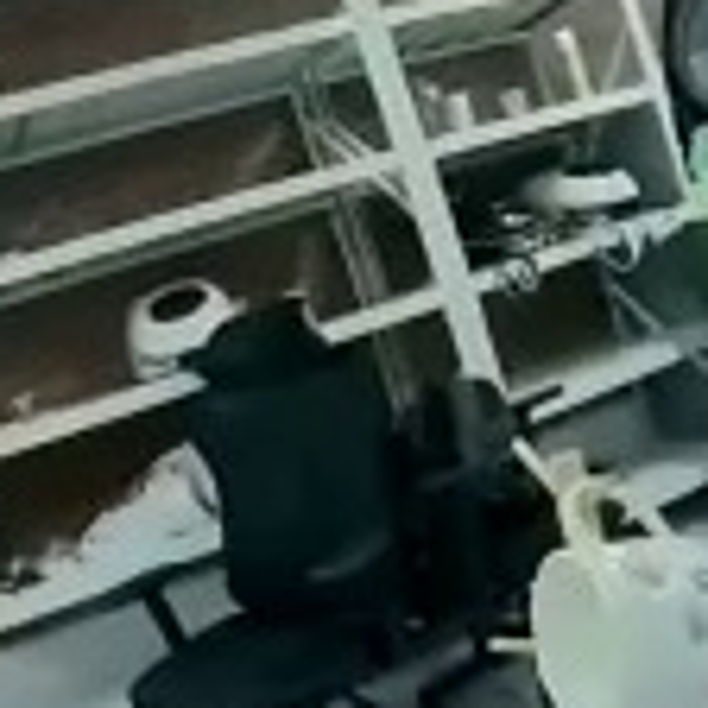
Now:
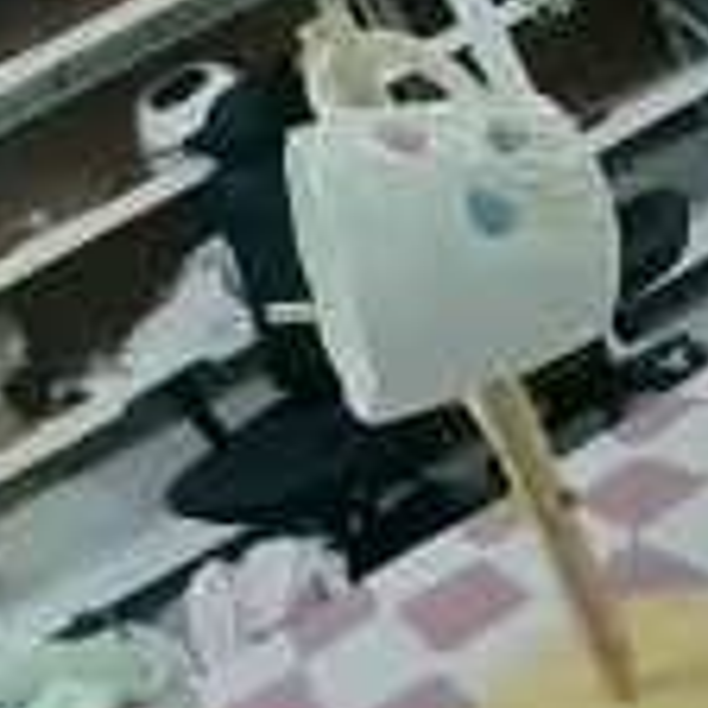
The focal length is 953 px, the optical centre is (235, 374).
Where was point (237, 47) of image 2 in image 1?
[230, 272]
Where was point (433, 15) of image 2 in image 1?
[410, 271]
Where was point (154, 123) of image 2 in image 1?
[149, 332]
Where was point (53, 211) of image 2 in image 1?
[39, 397]
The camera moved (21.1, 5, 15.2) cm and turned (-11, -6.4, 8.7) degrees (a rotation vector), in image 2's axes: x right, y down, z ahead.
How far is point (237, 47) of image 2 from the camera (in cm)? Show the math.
In image 1: (230, 272)
Lens distortion: too large to triangulate
Depth by eye ≈ 281.3 cm
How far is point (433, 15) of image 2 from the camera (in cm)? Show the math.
In image 1: (410, 271)
Lens distortion: too large to triangulate
Depth by eye ≈ 284.1 cm
